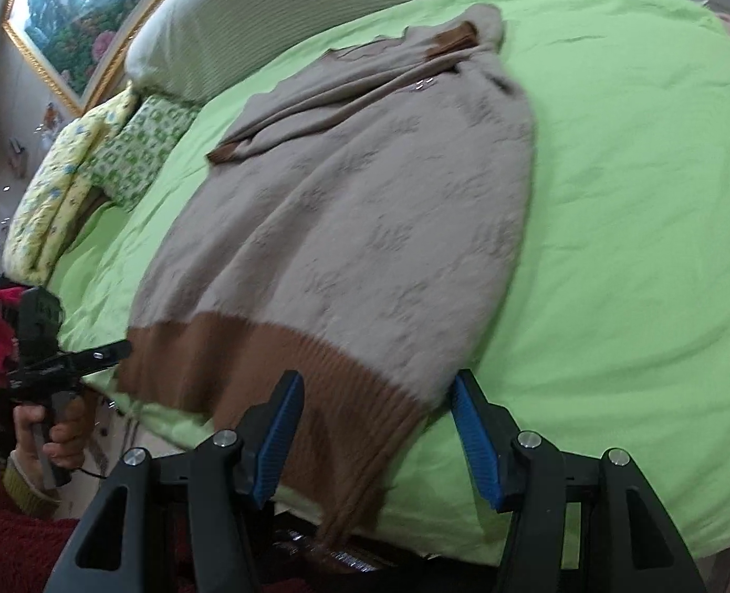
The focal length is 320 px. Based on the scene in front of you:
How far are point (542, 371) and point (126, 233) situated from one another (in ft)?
2.792

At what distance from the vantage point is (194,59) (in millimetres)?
550

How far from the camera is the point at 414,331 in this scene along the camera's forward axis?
0.129 metres

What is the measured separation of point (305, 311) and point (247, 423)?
3.37 inches

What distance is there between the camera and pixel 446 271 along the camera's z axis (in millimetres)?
138

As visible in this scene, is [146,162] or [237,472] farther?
[146,162]

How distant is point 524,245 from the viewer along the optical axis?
0.143 m

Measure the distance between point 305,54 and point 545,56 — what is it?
48.3 cm

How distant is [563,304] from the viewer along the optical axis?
0.121 m

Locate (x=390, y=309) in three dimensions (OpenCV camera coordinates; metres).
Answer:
(0.011, 0.005, 0.140)

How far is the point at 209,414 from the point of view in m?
0.194

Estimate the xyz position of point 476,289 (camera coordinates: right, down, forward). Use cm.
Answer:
(4.6, -0.3, 12.8)

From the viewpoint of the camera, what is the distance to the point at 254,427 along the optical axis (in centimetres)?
8.5

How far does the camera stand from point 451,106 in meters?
0.211

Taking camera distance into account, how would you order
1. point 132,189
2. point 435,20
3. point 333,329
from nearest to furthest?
1. point 333,329
2. point 435,20
3. point 132,189

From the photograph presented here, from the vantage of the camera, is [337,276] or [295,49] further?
[295,49]

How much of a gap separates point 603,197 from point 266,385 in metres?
0.203
